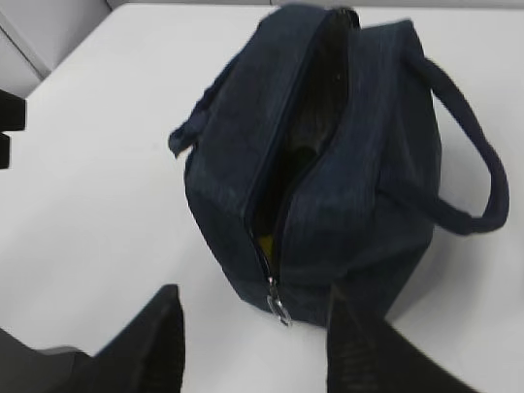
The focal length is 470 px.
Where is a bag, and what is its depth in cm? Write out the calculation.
Position in the image: (313, 136)
Opposite edges: (209, 246), (448, 78)
Size in pixels = √((448 - 209)² + (246 - 78)²) = 292 px
True size ≈ 20.2 cm
Distance = focal length × true size / size in pixels = 470 × 20.2 / 292 = 32.5 cm
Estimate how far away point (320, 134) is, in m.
0.31
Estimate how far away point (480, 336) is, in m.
0.37
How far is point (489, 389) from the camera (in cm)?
34.3
